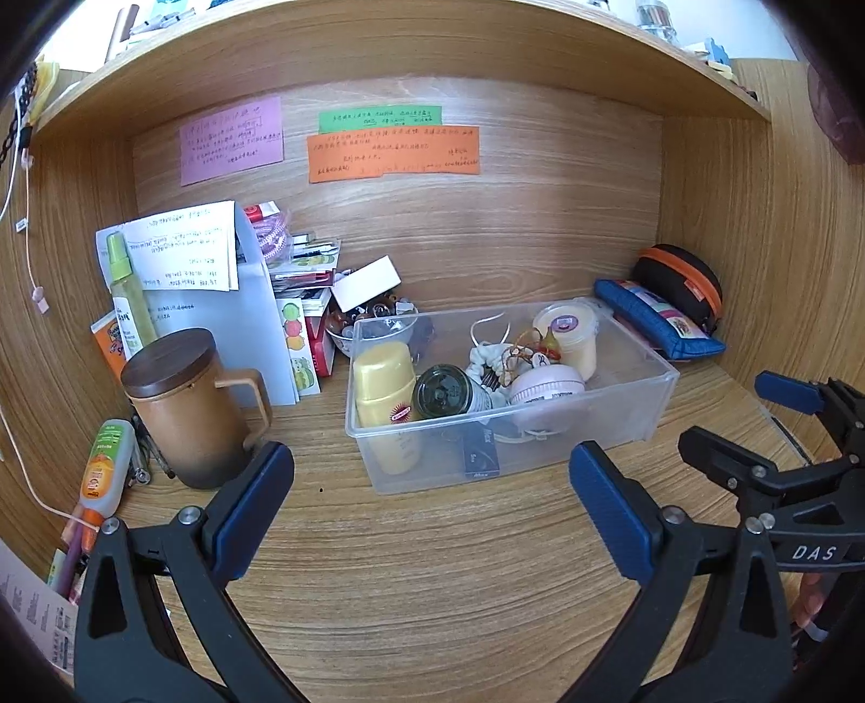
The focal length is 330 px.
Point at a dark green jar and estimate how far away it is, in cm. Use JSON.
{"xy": [446, 392], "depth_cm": 21.3}
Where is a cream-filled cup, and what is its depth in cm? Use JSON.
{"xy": [568, 338], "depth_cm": 29.0}
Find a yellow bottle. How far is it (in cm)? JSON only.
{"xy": [387, 390], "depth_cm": 20.6}
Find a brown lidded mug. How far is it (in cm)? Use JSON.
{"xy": [187, 406], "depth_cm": 18.6}
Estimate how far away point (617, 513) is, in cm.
7.0
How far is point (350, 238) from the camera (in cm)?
38.7
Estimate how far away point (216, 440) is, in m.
0.211
